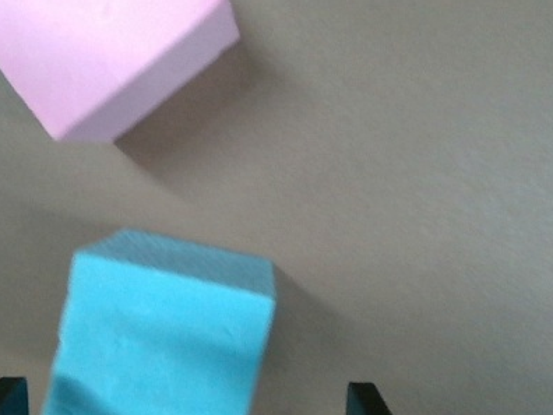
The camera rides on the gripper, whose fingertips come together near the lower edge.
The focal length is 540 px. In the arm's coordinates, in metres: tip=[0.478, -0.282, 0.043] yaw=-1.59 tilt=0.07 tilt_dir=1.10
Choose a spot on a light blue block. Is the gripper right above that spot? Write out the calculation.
Light blue block: at (158, 355)
Going straight down, the gripper lands at: (188, 409)
Offset right in the picture ~ -0.007 m
Offset up in the picture ~ 0.019 m
Picture right, in the arm's axes = (cos(yaw), sin(yaw)) = (cos(-1.59), sin(-1.59)) = (-0.019, -1.000)
Picture up, in the arm's axes = (-sin(yaw), cos(yaw)) = (1.000, -0.019)
Move = offset right * picture right + offset up * picture up = -0.007 * (-0.019, -1.000) + 0.019 * (1.000, -0.019) = (0.019, 0.007) m
Target = tip + move = (0.478, -0.282) + (0.019, 0.007) = (0.497, -0.275) m
Distance to move = sqrt(0.019**2 + 0.007**2) = 0.02025 m
Lined up (within 0.02 m)? 0.02025 >= 0.02, so no
